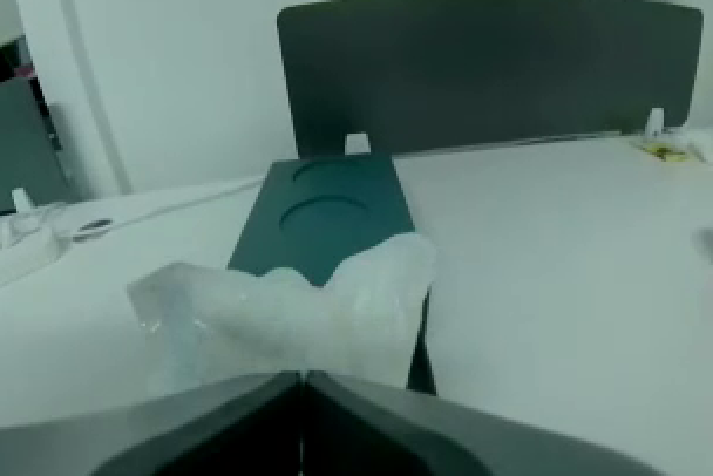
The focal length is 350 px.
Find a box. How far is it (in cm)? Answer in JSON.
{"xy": [322, 216], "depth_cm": 32.6}
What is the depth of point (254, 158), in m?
0.68
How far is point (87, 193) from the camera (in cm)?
67.0
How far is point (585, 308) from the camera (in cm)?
26.4
